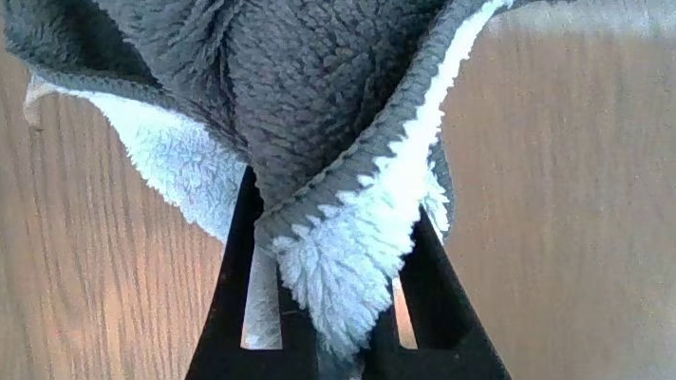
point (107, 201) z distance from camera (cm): 37.3
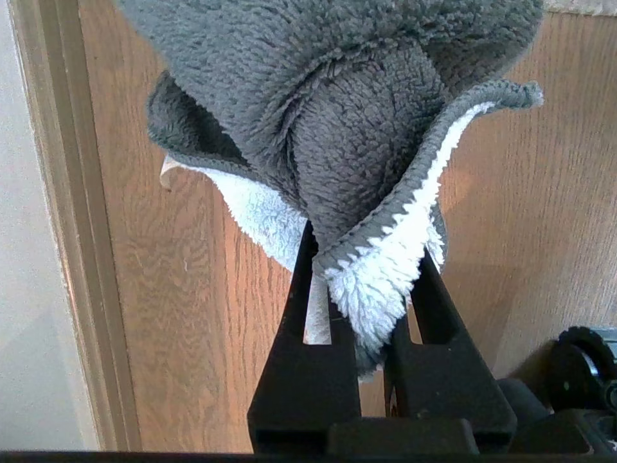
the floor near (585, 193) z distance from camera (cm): 46.3
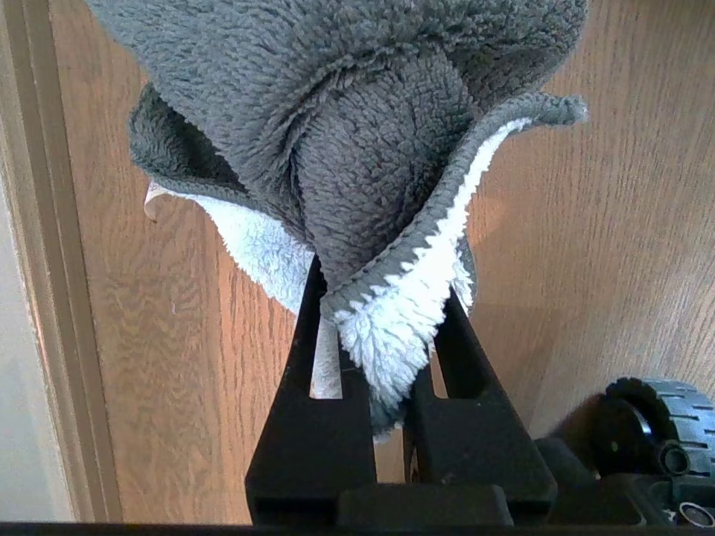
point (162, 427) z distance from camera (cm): 56.3
